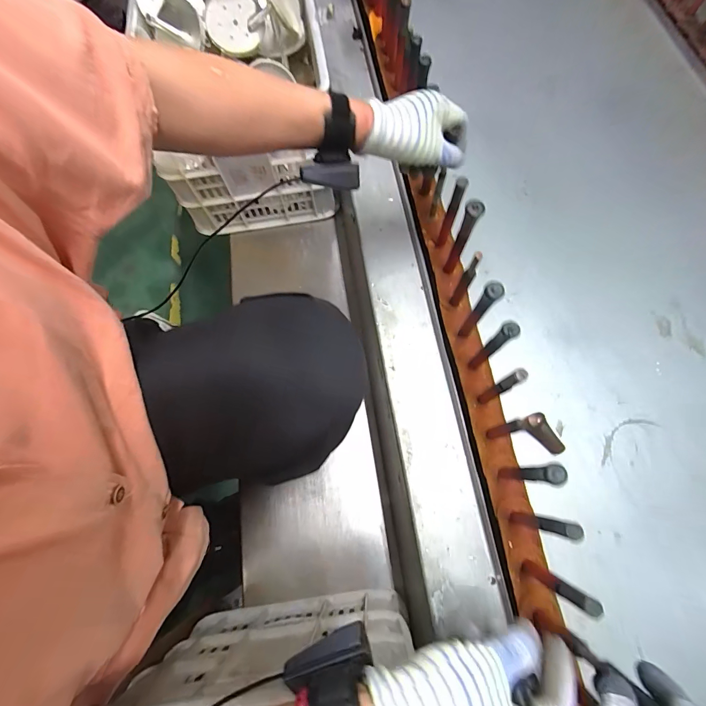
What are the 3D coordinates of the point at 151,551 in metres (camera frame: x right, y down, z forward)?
(-0.160, 0.157, 0.277)

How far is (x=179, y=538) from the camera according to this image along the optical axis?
388mm

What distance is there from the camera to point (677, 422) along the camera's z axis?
485 mm

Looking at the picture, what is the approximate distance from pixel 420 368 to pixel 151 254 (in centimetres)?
178.9

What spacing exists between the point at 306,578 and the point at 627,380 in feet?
1.955

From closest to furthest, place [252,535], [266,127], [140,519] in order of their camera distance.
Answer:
[140,519] < [266,127] < [252,535]

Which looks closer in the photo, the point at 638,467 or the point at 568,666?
the point at 568,666

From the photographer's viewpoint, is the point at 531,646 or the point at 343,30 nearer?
the point at 531,646

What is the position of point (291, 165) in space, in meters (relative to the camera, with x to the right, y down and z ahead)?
(-0.120, -0.367, 0.684)

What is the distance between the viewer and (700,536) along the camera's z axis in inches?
17.24

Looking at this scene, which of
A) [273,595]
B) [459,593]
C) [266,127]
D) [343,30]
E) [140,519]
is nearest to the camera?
[140,519]

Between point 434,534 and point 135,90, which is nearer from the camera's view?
point 135,90

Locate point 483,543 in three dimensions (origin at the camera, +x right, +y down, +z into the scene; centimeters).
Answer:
(16.8, 24.4, 44.9)

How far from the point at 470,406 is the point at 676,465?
0.279 meters

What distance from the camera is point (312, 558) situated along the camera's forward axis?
61.5 cm

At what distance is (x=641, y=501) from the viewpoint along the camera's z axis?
1.496 feet

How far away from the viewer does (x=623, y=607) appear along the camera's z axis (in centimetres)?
42.2

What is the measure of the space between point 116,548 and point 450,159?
525mm

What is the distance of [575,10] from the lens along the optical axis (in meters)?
0.909

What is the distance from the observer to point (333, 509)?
633 millimetres

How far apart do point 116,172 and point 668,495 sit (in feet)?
2.258

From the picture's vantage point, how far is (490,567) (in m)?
0.439

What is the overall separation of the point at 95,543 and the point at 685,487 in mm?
638
